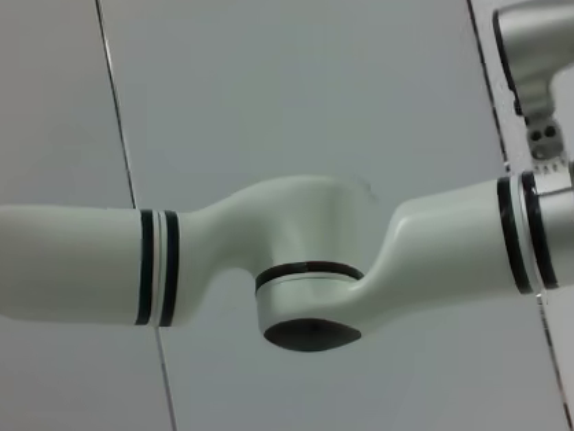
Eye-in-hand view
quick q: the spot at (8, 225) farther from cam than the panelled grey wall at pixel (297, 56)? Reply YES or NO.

NO

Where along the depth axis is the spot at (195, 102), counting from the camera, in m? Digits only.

0.85

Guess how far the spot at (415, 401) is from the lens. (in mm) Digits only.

853

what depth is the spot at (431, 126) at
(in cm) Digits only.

93

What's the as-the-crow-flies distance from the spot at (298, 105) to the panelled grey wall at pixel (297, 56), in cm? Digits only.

5

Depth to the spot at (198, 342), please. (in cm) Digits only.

80

